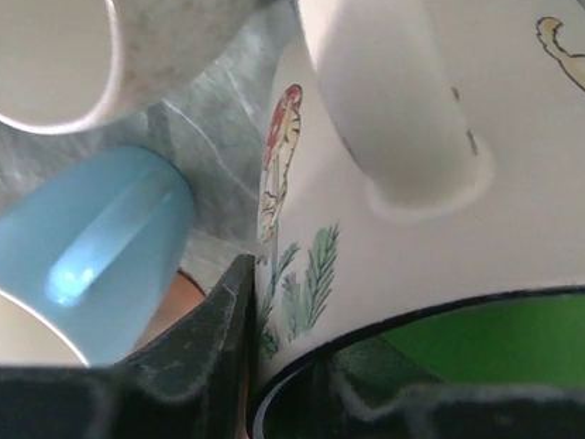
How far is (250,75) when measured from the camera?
22.0 cm

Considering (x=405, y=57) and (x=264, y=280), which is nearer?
(x=405, y=57)

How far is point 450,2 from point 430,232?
68 millimetres

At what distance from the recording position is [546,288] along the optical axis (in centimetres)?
7.2

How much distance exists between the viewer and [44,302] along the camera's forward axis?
194 mm

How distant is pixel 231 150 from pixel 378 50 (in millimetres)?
191

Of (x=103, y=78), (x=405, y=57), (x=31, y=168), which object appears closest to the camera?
(x=405, y=57)

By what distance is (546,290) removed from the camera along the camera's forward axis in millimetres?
72

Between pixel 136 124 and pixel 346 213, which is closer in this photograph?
pixel 346 213

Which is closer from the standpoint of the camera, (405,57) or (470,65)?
(405,57)

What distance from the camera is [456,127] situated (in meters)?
0.074

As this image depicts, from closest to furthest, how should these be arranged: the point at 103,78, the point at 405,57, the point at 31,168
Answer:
the point at 405,57
the point at 103,78
the point at 31,168

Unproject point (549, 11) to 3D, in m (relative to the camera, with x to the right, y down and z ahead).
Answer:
(0.057, -0.046, 0.121)

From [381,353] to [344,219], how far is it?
0.073ft

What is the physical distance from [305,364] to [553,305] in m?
0.070

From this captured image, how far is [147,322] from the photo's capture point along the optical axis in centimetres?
11.7

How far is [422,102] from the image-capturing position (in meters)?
0.069

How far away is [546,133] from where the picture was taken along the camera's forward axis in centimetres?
8.9

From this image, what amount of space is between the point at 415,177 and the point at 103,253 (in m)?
0.133

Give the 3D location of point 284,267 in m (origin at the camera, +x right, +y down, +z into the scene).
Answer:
(-0.002, 0.009, 0.101)

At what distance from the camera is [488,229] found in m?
0.078

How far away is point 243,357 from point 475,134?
55 mm

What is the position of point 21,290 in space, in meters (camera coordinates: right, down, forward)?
(-0.096, 0.025, 0.193)
